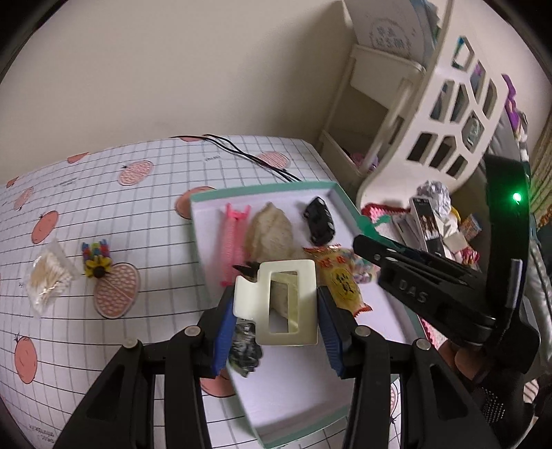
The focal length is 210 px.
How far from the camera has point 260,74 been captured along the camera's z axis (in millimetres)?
376

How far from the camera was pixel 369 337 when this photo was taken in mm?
71

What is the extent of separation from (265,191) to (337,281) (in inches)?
6.28

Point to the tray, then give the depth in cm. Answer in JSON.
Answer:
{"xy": [276, 188], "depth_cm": 30.3}

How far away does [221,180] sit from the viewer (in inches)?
12.95

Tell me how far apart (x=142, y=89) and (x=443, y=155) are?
0.710 meters

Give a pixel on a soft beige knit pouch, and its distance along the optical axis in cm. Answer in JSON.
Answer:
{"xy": [273, 231], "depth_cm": 19.7}

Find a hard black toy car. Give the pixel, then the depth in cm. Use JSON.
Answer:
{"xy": [319, 221], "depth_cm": 27.9}

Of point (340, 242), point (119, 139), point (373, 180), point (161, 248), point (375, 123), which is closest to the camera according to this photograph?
point (161, 248)

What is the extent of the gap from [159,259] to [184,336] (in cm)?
18.2

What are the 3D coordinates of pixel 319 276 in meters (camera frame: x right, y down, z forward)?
(0.052, 0.044, 0.234)

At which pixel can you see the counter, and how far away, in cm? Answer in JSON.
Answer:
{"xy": [155, 193], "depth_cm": 28.1}

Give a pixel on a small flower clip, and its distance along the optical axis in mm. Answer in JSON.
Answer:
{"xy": [97, 259], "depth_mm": 167}

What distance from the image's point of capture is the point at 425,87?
0.184 metres

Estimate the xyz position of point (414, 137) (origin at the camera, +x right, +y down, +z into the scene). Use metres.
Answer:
(0.226, -0.162, 0.258)

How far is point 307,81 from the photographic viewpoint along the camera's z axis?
0.413 m

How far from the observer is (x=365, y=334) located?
0.238ft

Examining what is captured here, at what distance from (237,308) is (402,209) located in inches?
16.91

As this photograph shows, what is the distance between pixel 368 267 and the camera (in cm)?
24.5

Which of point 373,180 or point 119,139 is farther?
point 119,139

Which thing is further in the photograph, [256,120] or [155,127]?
[256,120]

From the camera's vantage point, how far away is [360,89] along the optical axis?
1.232 feet

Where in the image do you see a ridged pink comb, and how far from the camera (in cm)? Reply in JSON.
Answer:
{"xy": [233, 242], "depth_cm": 23.2}
